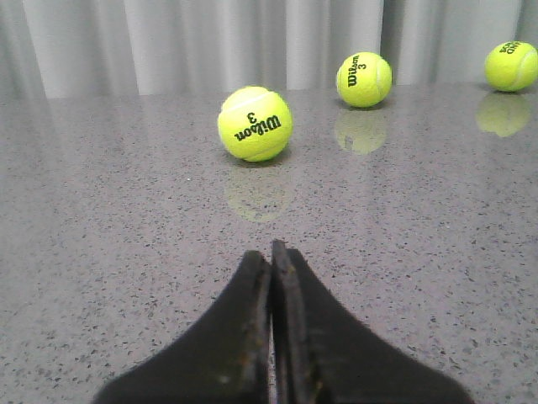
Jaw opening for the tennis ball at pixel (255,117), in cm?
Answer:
Around 6.6 centimetres across.
